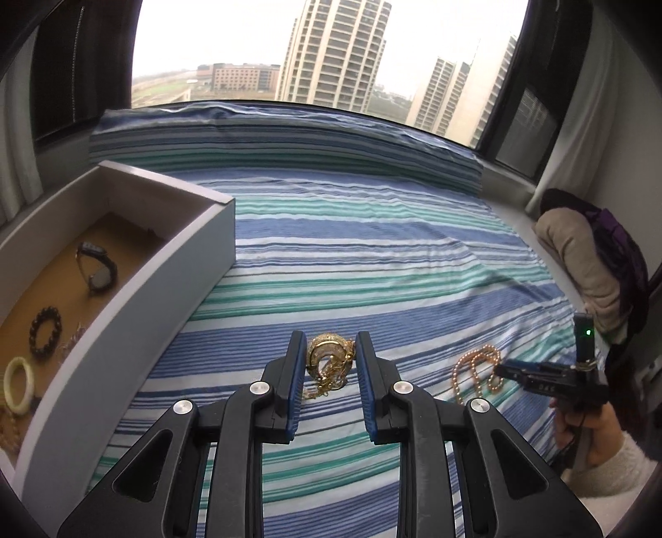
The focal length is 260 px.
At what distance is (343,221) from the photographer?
0.45 m

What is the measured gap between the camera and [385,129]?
59.5 cm

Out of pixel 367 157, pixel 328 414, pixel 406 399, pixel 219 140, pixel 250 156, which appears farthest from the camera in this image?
pixel 367 157

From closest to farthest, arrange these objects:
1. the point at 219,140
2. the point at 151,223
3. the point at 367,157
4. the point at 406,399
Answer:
the point at 406,399
the point at 151,223
the point at 219,140
the point at 367,157

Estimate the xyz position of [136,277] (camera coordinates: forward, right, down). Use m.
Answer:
(0.164, -0.155, 0.002)

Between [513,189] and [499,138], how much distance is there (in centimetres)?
23.5

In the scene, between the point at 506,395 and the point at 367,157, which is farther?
the point at 367,157

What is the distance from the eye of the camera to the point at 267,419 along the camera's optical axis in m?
0.06

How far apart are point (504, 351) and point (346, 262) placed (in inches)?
11.33

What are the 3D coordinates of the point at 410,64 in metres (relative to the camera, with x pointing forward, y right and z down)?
(0.572, 0.258, -0.663)

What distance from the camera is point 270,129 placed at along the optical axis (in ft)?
1.64

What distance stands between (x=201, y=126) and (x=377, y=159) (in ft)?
1.46

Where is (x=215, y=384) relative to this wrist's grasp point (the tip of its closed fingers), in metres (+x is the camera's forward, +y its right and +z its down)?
(0.085, -0.110, 0.073)

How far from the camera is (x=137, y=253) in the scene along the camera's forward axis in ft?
0.96

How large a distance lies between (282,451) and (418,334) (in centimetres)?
21.8

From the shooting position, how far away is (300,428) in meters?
0.21

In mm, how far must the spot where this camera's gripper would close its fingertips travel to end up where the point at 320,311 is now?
178

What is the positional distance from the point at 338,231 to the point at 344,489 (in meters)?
0.37

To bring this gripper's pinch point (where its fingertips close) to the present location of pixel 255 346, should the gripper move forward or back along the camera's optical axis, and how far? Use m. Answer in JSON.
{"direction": "forward", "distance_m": 0.126}

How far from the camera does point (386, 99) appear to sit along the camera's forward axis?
65.6 centimetres

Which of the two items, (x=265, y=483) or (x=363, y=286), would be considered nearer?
(x=265, y=483)

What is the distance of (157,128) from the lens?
1.319 feet

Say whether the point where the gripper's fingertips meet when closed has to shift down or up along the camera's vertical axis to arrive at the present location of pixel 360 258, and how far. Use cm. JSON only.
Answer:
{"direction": "up", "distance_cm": 5.9}

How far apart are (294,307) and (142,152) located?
509mm

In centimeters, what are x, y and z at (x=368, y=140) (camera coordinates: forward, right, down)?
(58.4, 10.2, -34.3)

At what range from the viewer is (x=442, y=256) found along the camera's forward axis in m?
0.45

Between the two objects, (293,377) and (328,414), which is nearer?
(293,377)
